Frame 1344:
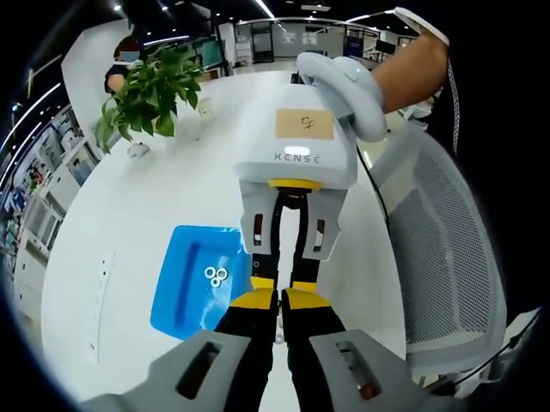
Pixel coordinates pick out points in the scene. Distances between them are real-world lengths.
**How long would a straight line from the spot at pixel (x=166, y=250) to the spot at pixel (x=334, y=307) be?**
It's about 30.6cm.

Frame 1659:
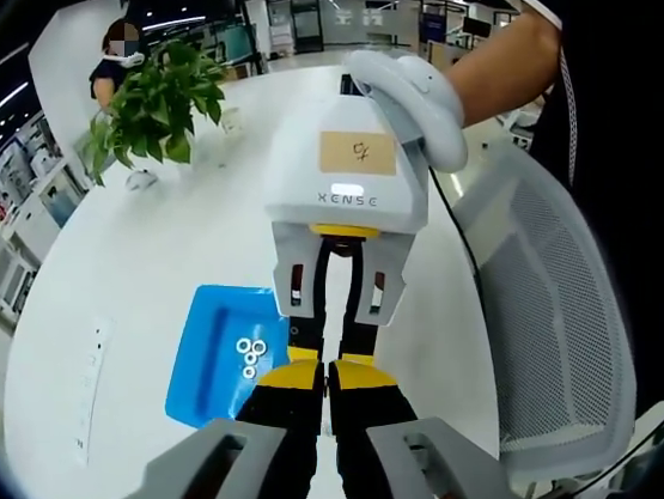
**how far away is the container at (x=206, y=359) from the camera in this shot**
Its depth is about 26.5cm.

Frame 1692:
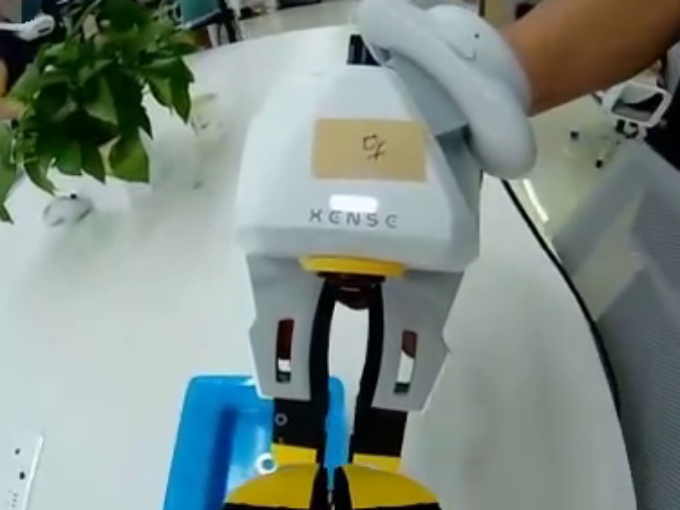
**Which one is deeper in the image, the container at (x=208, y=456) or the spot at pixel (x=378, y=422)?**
The container at (x=208, y=456) is deeper.

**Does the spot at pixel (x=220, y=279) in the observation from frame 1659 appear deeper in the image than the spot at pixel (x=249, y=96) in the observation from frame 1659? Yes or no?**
no

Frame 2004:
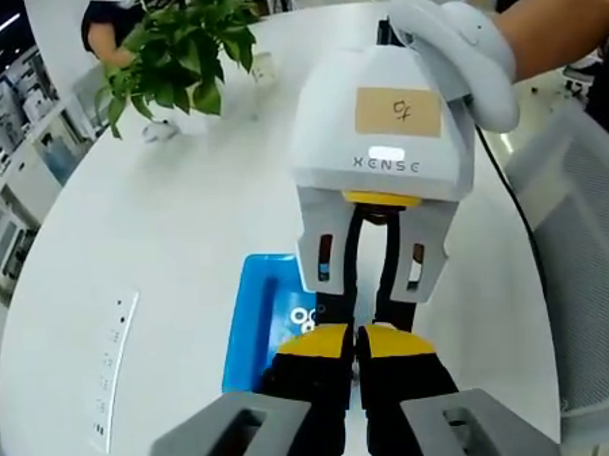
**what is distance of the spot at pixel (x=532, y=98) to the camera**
The camera is 154.6cm from the spot at pixel (x=532, y=98).

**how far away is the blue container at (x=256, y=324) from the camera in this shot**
That's 32.8cm.

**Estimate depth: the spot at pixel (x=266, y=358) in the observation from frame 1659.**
27.1cm or so.

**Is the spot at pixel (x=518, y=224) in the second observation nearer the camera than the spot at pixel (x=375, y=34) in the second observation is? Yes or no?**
yes

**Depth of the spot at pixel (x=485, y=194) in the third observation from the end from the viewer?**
34.2cm from the camera.

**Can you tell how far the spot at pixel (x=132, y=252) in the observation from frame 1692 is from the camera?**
The depth is 48.3cm.

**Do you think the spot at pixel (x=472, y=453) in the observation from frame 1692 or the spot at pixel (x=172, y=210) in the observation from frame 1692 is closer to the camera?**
Closer: the spot at pixel (x=472, y=453) in the observation from frame 1692

